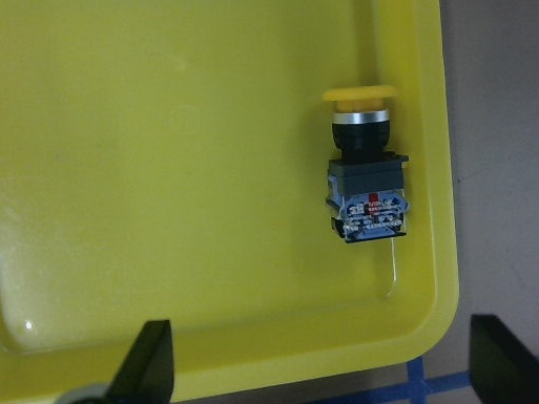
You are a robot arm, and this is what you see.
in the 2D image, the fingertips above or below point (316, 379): above
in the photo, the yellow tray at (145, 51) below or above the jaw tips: above
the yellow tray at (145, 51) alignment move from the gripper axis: left by 3.2 inches / up by 3.9 inches
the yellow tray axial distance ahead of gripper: 4.0 inches
